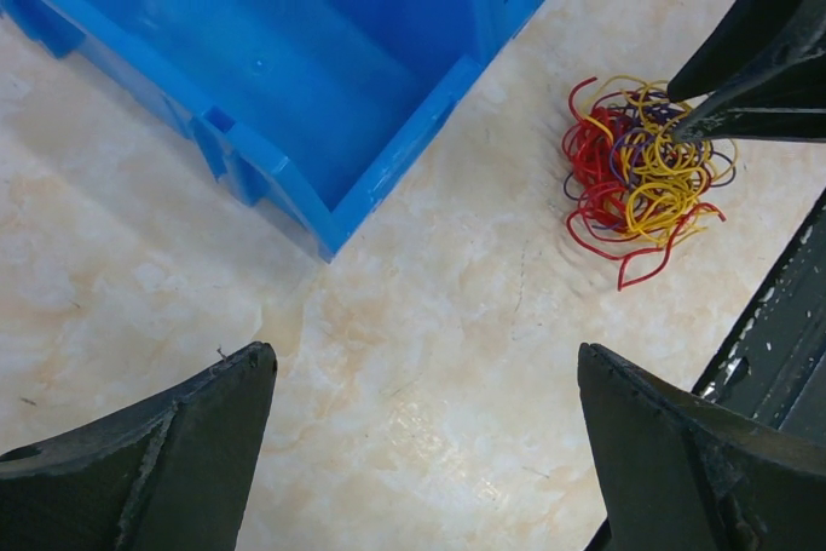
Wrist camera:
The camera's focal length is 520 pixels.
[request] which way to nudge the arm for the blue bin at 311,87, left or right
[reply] left
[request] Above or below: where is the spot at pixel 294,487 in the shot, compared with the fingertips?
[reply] below
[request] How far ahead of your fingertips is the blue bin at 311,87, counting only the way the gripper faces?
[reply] about 0.229 meters
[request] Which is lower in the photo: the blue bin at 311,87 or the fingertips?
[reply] the fingertips
